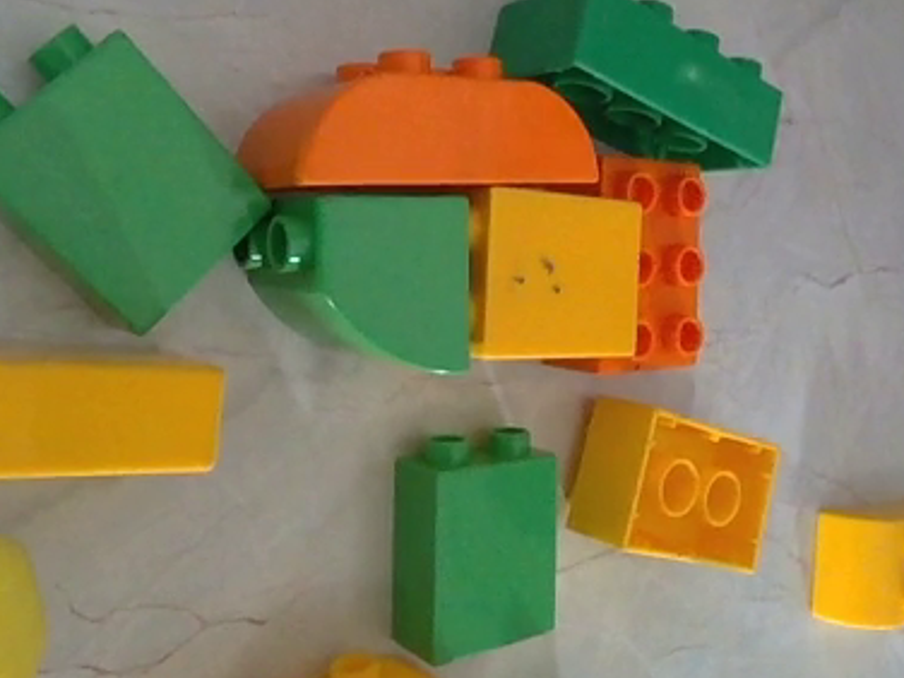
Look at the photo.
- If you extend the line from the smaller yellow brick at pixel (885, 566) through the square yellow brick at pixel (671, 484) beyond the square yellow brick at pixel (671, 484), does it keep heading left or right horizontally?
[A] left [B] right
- A
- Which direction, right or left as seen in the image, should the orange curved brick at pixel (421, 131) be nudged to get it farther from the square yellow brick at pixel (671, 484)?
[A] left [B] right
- A
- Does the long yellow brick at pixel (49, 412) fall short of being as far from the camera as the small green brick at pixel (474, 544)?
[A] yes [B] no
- A
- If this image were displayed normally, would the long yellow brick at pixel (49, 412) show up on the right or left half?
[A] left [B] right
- A
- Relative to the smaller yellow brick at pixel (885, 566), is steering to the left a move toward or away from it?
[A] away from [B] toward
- A
